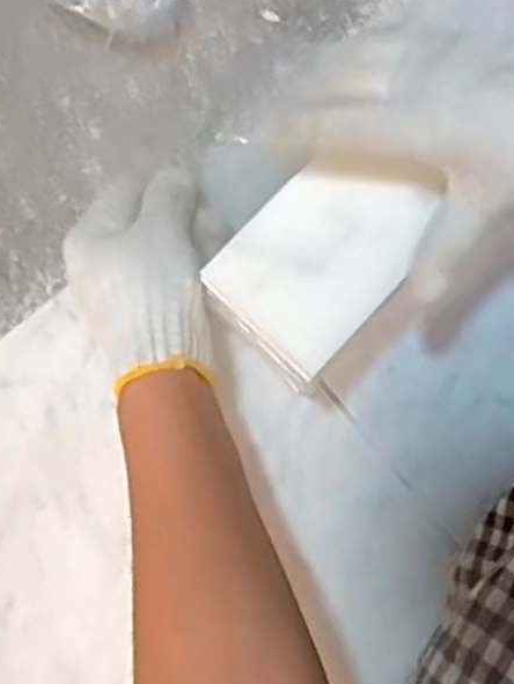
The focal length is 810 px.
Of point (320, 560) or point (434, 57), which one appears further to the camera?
point (320, 560)

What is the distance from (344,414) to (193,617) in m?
0.171

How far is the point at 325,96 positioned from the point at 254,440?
0.695 feet

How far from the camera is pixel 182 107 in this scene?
523 mm

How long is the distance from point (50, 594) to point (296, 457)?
0.156 metres

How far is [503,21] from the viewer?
0.508 m

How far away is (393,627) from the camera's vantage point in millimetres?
467

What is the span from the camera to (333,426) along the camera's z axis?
1.588ft

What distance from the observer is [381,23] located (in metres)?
0.513

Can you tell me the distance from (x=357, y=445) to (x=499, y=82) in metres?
0.228

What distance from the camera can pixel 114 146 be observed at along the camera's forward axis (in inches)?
20.58

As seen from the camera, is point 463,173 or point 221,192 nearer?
point 463,173

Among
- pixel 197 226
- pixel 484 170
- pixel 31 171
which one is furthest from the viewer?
pixel 31 171

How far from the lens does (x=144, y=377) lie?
1.279ft

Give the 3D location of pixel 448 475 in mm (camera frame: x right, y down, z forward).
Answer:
(112, 77, 475)

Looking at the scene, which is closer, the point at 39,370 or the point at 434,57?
the point at 434,57

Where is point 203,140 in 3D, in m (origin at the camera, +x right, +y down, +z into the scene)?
(-0.035, -0.130, 0.517)

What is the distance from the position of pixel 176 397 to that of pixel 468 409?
0.186m

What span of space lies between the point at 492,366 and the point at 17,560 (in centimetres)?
29.4

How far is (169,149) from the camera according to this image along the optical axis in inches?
20.40

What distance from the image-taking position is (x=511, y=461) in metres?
0.473

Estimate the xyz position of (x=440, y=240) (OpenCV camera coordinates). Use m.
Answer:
(0.083, -0.046, 0.358)

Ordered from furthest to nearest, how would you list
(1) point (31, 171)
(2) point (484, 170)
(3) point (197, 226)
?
(1) point (31, 171) > (3) point (197, 226) > (2) point (484, 170)
